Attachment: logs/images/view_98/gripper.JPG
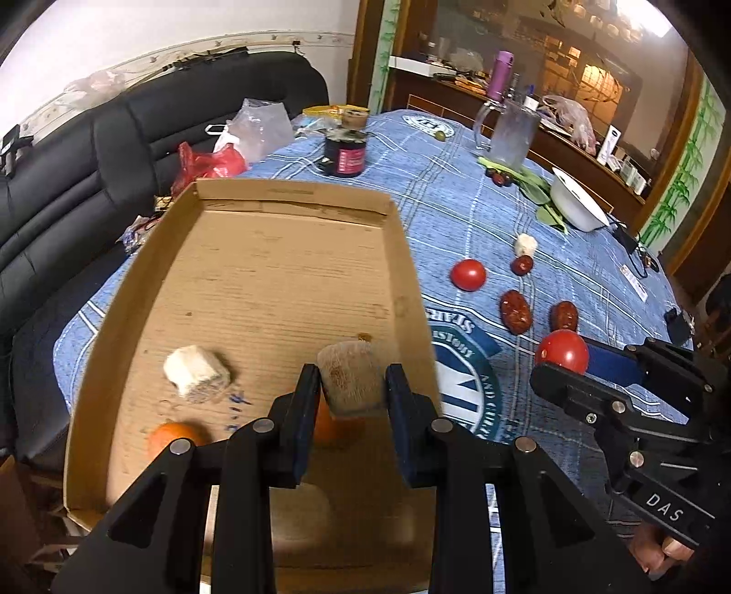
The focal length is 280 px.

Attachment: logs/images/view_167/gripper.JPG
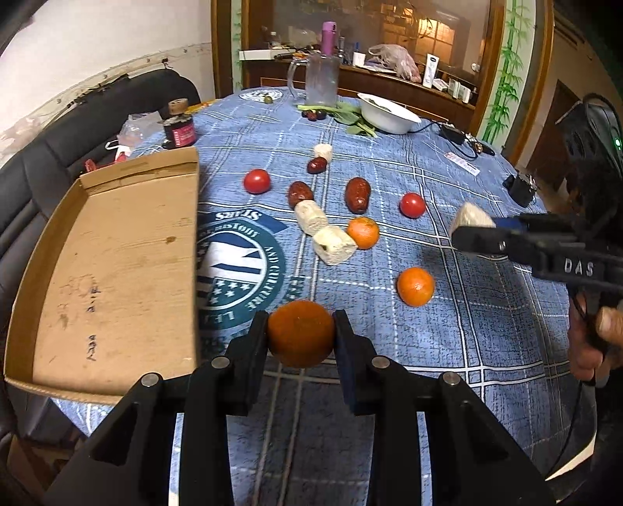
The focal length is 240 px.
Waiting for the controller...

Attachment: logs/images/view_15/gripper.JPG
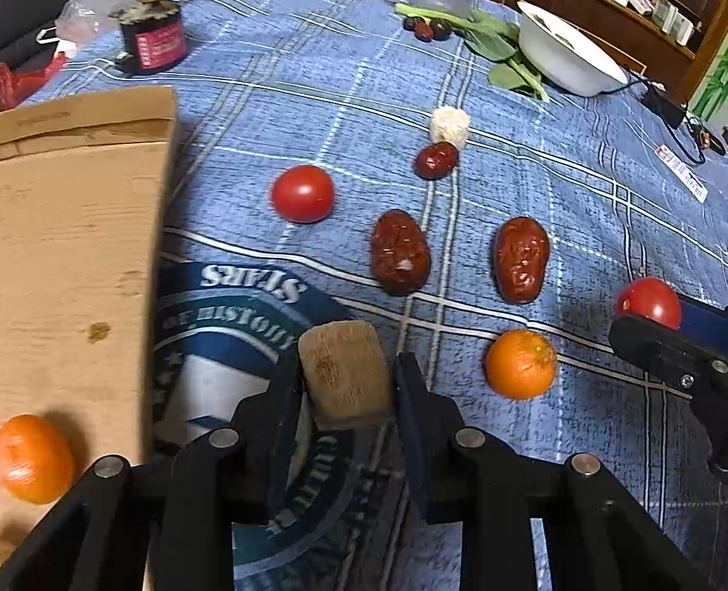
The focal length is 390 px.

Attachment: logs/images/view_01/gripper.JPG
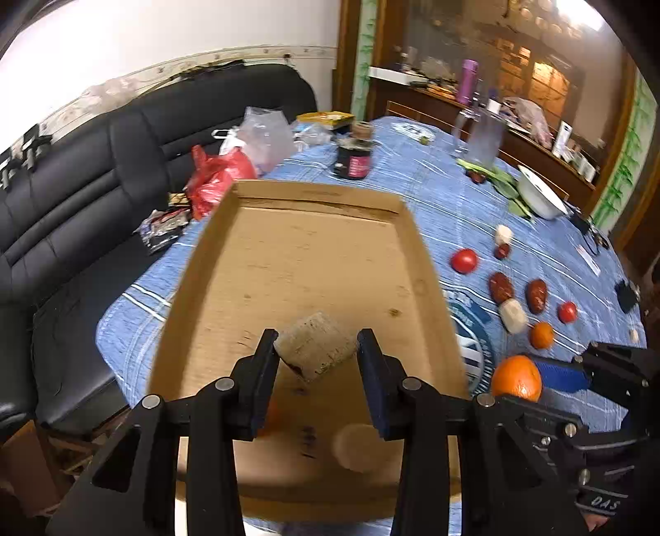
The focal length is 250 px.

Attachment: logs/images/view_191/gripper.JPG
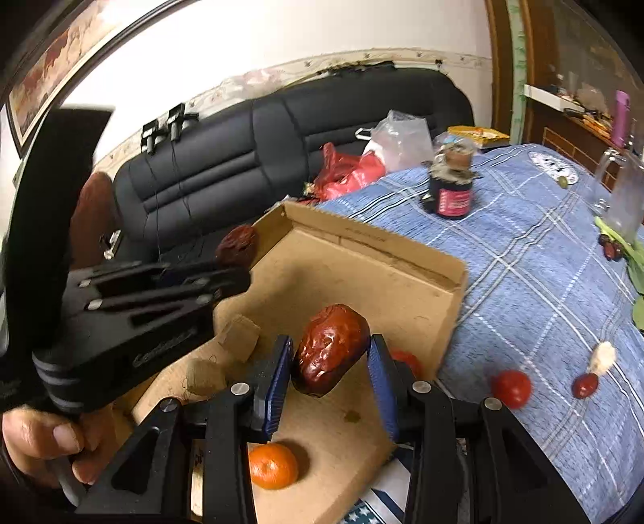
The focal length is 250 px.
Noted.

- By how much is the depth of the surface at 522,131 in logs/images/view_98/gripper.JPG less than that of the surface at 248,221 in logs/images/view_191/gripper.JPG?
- 62.1 cm
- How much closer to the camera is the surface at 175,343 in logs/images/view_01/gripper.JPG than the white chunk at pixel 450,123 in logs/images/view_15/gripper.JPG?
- 8.3 cm
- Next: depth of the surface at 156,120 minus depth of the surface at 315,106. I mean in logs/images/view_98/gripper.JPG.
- around -38.3 cm
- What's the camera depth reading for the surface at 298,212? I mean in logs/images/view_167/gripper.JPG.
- around 23.1 cm
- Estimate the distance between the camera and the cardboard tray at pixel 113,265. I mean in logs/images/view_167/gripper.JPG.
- around 18.4 cm
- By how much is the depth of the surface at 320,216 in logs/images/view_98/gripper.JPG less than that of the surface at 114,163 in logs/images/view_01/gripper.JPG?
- 36.4 cm
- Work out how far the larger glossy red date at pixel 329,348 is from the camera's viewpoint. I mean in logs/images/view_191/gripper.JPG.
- around 10.6 cm
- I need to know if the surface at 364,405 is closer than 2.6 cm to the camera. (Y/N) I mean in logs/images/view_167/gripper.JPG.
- N
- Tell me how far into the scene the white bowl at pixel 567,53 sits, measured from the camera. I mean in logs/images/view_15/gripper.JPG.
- around 29.0 cm
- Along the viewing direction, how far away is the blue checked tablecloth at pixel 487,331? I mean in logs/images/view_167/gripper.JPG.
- around 17.0 cm
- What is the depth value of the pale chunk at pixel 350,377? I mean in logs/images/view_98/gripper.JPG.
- around 10.5 cm
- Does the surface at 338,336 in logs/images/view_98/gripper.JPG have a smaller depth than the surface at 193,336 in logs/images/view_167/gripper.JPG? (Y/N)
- N
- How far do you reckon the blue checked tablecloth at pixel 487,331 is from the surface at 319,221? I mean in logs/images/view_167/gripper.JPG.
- around 20.0 cm
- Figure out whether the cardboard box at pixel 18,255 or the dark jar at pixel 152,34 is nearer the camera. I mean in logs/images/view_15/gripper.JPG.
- the cardboard box
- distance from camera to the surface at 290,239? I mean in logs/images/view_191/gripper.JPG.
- around 27.8 cm
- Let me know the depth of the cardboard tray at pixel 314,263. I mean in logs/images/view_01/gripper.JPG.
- around 24.6 cm
